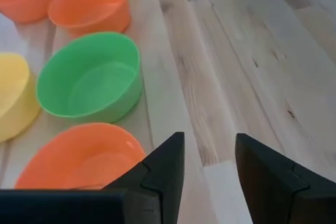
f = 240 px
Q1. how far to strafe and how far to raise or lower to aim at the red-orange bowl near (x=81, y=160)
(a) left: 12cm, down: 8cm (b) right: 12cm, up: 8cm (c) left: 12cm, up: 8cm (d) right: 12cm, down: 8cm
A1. (a)

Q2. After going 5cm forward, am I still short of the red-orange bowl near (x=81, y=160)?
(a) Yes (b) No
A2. (a)

